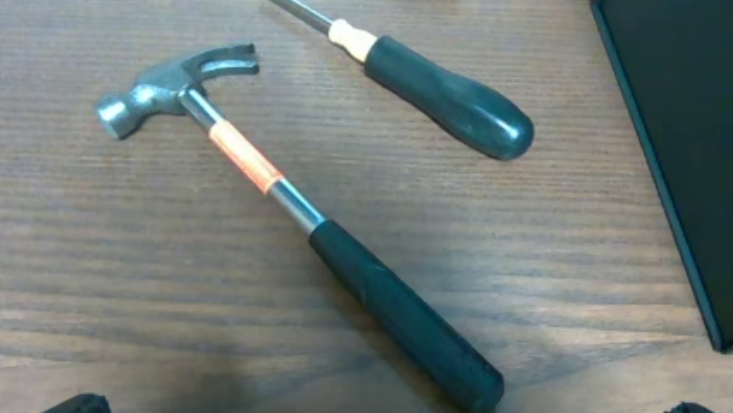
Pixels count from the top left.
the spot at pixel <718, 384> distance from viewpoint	0.179 m
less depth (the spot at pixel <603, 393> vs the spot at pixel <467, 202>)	the spot at pixel <603, 393>
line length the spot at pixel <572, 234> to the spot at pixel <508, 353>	0.055 m
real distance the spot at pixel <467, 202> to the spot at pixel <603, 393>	0.083 m
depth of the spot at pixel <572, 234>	0.208 m
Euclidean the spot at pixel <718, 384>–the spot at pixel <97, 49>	0.276 m
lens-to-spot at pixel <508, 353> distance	0.183 m
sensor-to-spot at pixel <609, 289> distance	0.197 m
